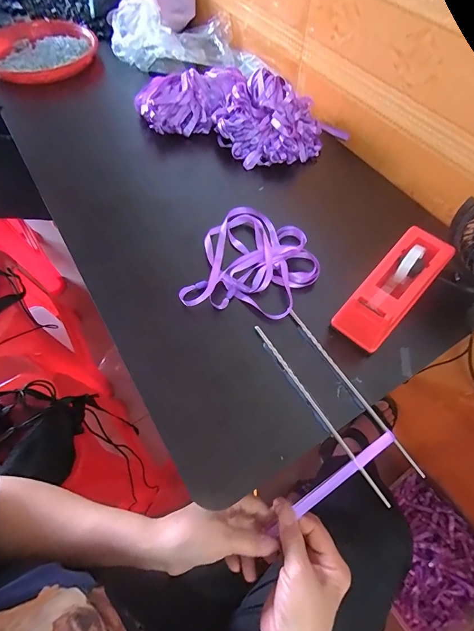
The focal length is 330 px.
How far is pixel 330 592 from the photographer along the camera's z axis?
294 mm

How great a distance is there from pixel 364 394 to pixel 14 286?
2.649ft

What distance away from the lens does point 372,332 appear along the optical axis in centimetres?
35.8

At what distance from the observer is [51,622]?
0.225m

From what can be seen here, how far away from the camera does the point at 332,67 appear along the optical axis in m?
0.605

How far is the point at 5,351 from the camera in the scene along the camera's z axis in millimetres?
747

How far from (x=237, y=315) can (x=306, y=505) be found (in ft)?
0.733

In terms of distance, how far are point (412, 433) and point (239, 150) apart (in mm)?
816

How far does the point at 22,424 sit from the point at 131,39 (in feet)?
2.596

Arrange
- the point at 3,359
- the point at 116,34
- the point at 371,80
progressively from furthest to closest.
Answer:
the point at 3,359
the point at 116,34
the point at 371,80

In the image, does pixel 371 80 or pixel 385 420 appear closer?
pixel 371 80

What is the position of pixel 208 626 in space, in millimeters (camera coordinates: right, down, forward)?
(-33, 369, 390)

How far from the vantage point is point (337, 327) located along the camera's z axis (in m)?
0.392

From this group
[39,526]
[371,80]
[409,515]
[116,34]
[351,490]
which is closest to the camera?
[39,526]

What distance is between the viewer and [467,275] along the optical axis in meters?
0.399

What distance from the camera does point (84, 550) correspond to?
1.039 feet

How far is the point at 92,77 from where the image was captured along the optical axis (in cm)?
76.1

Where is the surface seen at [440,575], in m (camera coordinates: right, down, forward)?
(0.478, 0.611, 0.765)

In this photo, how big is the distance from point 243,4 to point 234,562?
1.117 metres

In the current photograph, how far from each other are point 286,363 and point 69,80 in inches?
31.33

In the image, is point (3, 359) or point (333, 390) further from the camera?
point (3, 359)

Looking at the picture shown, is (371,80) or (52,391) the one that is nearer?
(371,80)

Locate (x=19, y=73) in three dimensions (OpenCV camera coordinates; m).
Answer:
(-0.436, -0.487, 0.687)
